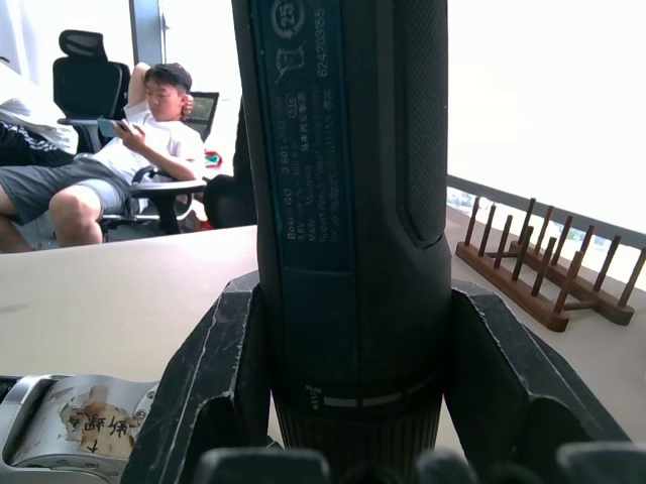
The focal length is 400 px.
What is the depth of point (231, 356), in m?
0.063
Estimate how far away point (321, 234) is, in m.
0.065
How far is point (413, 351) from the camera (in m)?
0.072
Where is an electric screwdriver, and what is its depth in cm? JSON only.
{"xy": [346, 78], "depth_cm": 5.8}
